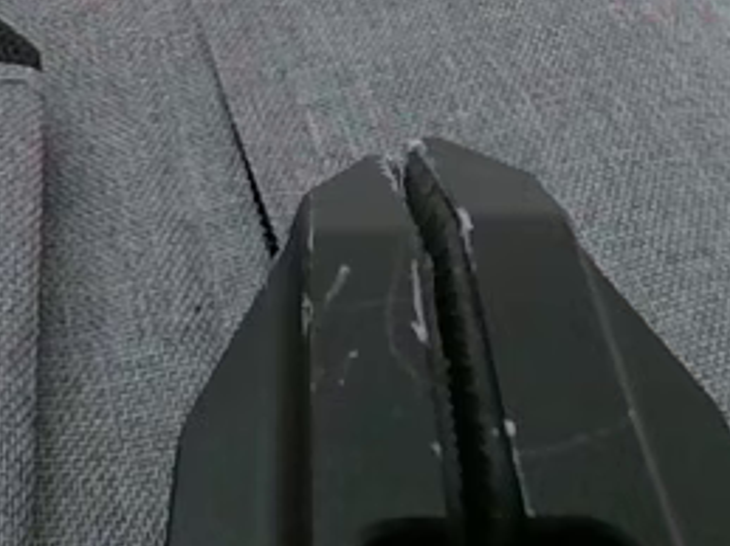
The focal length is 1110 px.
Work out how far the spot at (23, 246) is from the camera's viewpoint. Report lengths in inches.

3.7 inches.

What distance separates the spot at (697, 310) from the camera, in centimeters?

10.8 centimeters.

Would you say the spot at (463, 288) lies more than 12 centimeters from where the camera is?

No.

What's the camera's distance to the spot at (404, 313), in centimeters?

6.9 centimeters.

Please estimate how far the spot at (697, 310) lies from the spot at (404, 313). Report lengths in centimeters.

4.8 centimeters.

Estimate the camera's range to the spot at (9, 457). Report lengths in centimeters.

8.2 centimeters.

